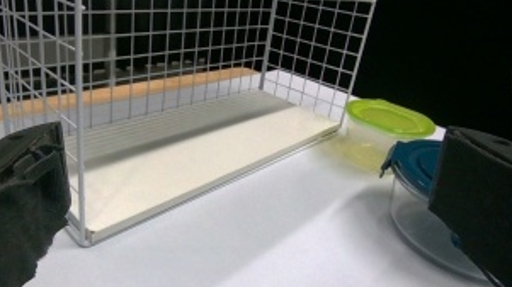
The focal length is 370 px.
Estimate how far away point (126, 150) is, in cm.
39.0
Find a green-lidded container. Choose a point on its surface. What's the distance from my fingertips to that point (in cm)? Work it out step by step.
Where the fingertips would meet: pixel (245, 148), depth ≈ 11.4 cm
Green-lidded container: pixel (388, 119), depth ≈ 43.9 cm
Forward = object depth - fingertip depth = 43.9 - 11.4 = 32.5 cm
Right of the fingertips ≈ 19.8 cm
Down from the fingertips ≈ -1.3 cm
Straight-line distance = √(forward² + right² + down²) = √(32.5² + 19.8² + (-1.3)²) = 38.1 cm
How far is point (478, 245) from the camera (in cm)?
7.9
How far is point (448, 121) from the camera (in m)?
1.182
